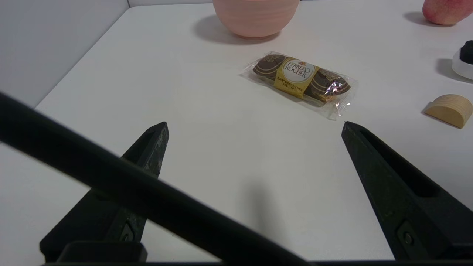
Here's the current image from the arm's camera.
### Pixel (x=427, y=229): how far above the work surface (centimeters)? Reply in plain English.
It's 10.3 centimeters up.

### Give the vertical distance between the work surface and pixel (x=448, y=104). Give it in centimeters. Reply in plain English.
Its height is 1.8 centimeters.

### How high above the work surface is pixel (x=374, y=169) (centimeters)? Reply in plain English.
It's 9.3 centimeters up.

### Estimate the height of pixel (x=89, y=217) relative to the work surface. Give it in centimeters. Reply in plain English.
It's 10.9 centimeters up.

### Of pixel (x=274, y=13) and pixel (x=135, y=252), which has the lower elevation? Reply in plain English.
It's pixel (x=274, y=13).

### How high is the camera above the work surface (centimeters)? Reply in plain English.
It's 17.2 centimeters up.

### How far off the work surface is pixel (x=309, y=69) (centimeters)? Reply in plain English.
It's 3.1 centimeters up.

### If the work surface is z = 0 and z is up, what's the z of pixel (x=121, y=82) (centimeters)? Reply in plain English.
It's 0.0 centimeters up.

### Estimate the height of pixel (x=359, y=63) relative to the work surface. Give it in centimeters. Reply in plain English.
Its height is 0.0 centimeters.

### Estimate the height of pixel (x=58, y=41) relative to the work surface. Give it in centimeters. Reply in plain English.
It's 3.8 centimeters up.

